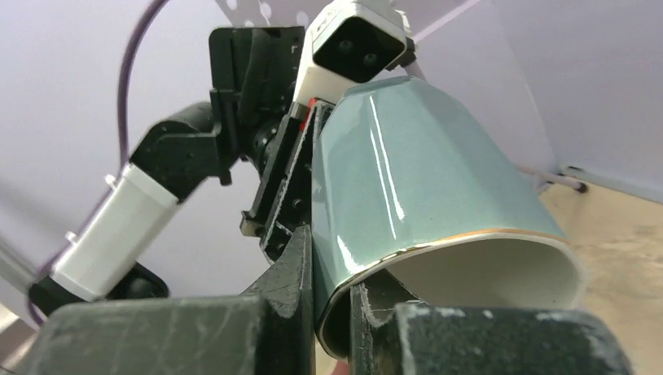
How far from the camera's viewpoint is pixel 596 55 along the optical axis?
1.800 feet

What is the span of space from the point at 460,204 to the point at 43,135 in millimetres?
694

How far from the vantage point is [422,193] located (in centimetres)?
10.0

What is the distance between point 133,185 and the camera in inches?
11.76

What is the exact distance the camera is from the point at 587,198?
66.1cm

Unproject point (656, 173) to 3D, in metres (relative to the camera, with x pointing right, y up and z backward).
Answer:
(0.543, 0.023, -0.576)

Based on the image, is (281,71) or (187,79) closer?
(281,71)

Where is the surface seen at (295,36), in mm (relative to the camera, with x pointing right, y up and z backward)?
(-26, 108, -253)

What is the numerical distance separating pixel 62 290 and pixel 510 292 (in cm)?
40.3

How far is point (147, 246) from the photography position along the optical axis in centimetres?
34.1

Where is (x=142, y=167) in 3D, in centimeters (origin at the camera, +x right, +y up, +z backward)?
(-15.3, 1.7, -28.8)

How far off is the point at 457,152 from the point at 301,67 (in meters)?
0.13

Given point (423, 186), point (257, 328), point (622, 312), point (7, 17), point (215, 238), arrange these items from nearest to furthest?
point (257, 328)
point (423, 186)
point (622, 312)
point (7, 17)
point (215, 238)

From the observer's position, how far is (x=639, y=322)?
17.39 inches

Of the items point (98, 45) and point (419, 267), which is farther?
point (98, 45)

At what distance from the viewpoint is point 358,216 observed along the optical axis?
0.10 meters

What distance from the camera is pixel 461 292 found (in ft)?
0.46

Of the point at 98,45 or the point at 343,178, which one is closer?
the point at 343,178

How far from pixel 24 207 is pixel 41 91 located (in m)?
0.20

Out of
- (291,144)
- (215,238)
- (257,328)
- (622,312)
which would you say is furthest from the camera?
(215,238)

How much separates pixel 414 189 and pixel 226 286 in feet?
2.44

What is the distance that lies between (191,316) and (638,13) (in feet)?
2.12

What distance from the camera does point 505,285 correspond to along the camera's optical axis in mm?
130
